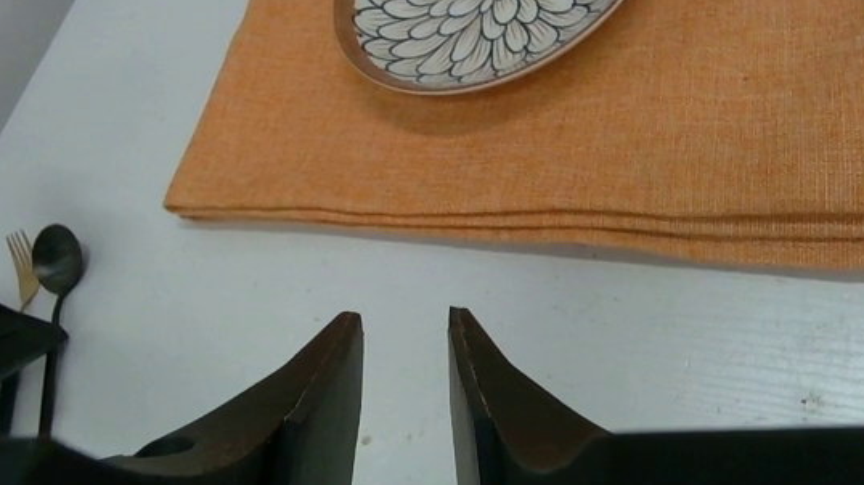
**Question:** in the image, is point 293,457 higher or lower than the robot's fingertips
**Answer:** In the image, point 293,457 appears lower than the robot's fingertips.

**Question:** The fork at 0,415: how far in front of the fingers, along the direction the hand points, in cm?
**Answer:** That'd be 11.5 cm.

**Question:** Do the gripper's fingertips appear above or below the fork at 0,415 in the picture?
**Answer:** The gripper's fingertips appear above the fork at 0,415 in the picture.

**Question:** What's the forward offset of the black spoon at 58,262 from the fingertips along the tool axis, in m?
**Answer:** Close to 0.213 m.

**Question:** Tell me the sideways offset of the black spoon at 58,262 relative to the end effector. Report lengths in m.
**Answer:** For the black spoon at 58,262: 0.271 m left.

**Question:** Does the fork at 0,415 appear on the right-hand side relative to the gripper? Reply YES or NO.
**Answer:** NO.

